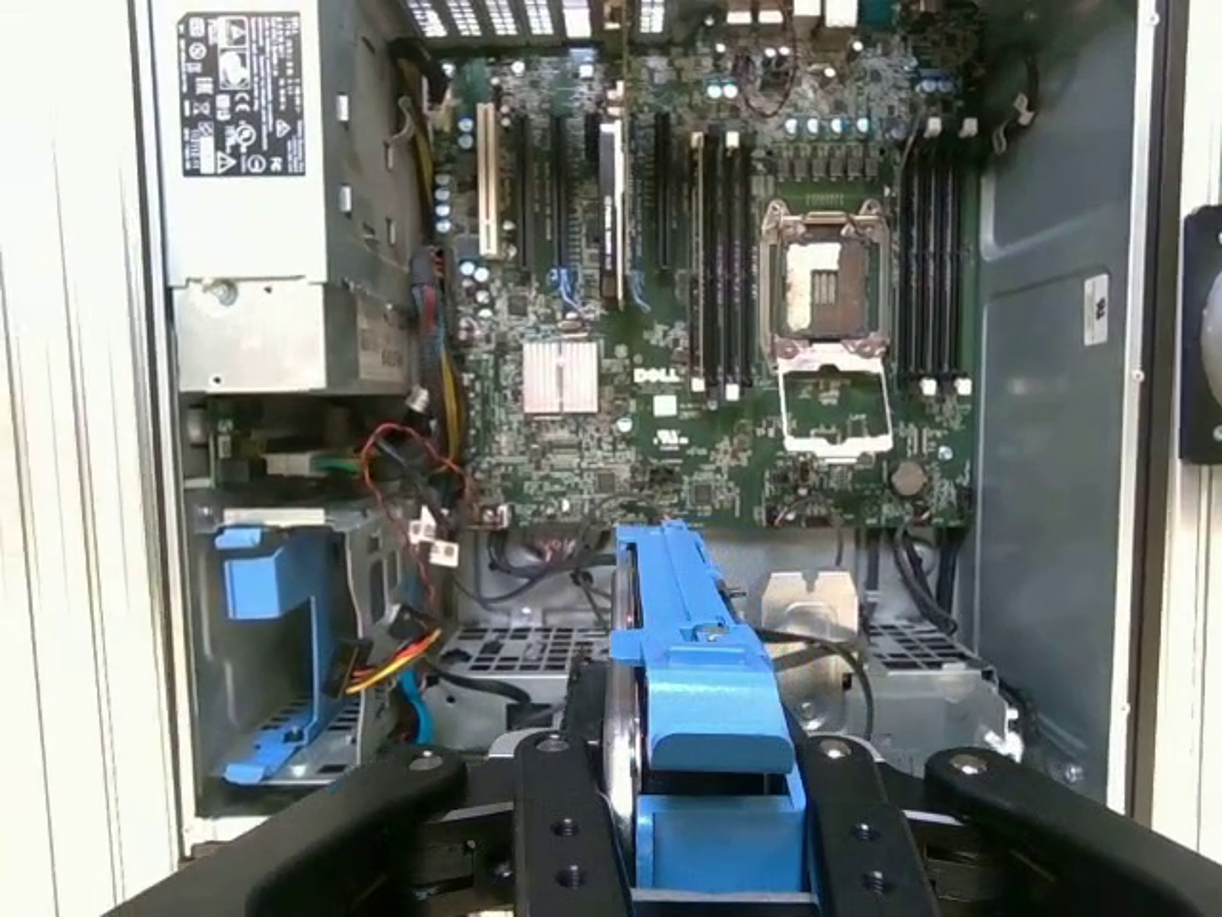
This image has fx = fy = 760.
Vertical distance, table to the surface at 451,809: 0.22 m
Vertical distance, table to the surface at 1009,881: 0.22 m
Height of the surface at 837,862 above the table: 0.23 m
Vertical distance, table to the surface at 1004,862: 0.22 m
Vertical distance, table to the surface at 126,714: 0.00 m
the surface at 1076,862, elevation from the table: 0.23 m
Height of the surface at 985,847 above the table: 0.22 m
